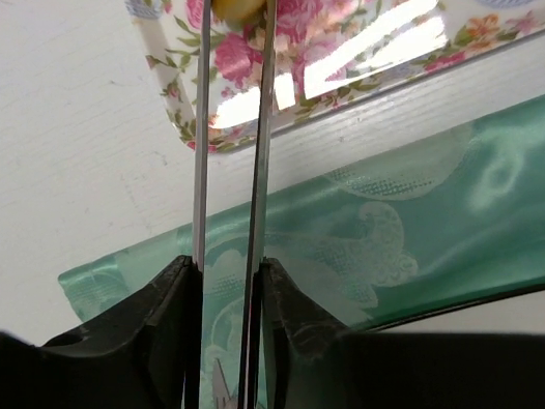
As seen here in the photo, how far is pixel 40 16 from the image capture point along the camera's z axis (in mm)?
251

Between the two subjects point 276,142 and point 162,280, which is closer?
point 162,280

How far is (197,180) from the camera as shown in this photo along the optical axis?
23.0cm

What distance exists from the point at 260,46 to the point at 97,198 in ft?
0.470

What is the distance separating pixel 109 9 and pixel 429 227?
227mm

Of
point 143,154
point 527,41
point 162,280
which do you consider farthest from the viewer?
point 143,154

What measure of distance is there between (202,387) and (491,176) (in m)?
0.222

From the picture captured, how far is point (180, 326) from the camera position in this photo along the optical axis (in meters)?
0.106

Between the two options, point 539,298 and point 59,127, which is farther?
point 59,127

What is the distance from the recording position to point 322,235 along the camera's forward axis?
24.0 centimetres

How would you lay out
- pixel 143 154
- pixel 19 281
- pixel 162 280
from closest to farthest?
pixel 162 280, pixel 143 154, pixel 19 281

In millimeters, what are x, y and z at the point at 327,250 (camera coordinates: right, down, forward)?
(32, 27, 241)

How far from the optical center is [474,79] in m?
0.220

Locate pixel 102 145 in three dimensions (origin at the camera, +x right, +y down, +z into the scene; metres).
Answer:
(-0.111, -0.039, 0.259)

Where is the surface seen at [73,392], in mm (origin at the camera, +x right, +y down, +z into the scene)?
(-24, 23, 46)

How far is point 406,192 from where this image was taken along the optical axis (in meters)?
0.228

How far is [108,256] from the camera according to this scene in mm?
264

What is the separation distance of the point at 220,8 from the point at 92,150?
0.126m

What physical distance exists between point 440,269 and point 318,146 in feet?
0.320

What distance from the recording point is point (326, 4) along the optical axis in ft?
0.732

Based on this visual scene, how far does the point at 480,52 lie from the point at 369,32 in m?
0.056

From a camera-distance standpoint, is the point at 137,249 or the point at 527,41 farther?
the point at 137,249

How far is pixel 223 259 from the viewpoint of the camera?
0.251m
